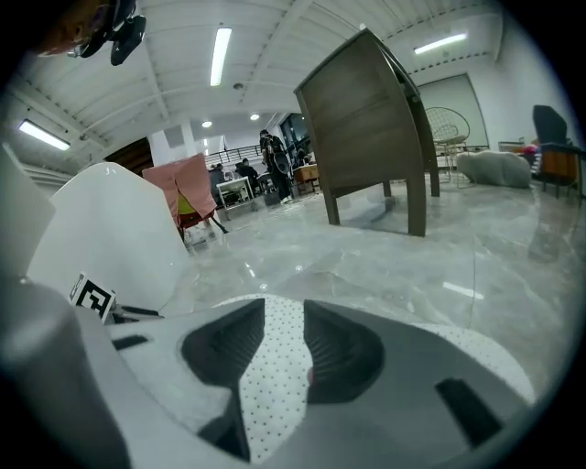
Operator: How far away from the viewer does the spot at pixel [277, 176] sit?
Robot: Close to 272.2 centimeters.
Operator: is the spot at pixel [281, 332] closer than 50 centimeters to the camera
Robot: yes
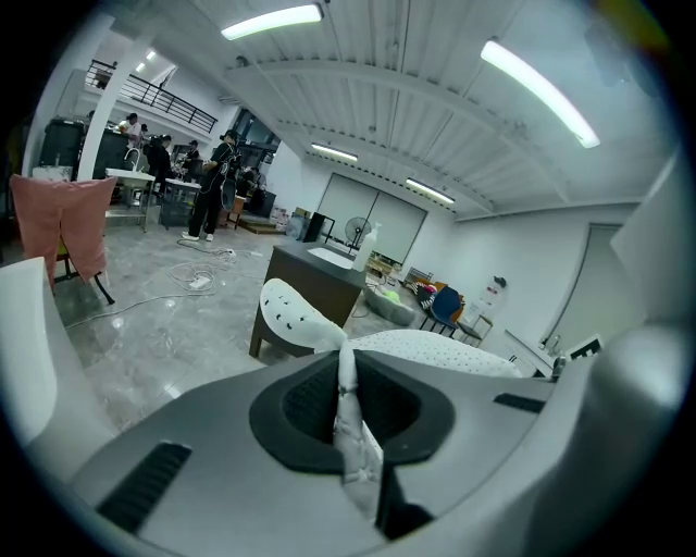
Operator: How far away from the viewer does the spot at pixel [492, 264] sit?
Robot: Close to 264.9 centimeters.
Operator: is the spot at pixel [258, 161] closer than 200 centimeters to the camera
Robot: no
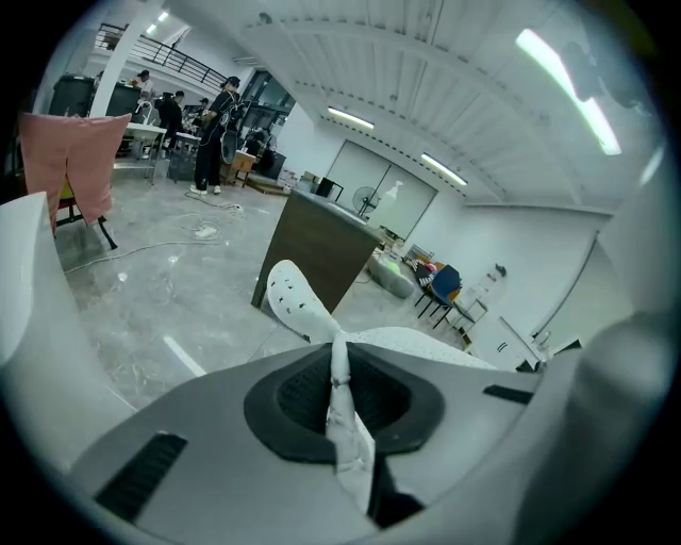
Operator: How far away from the viewer does the spot at pixel [455, 147] sit?
Robot: Close to 233.8 centimeters.
Operator: is the spot at pixel [227, 188] closer than 100 centimeters to the camera
Robot: no
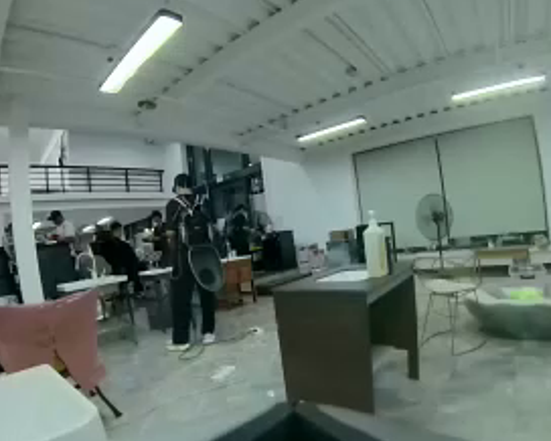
Operator: How far away from the viewer does the spot at pixel [519, 25] sit?
Robot: Close to 242.2 centimeters.
Operator: is the spot at pixel [424, 413] closer than 80 centimeters to the camera
Robot: no
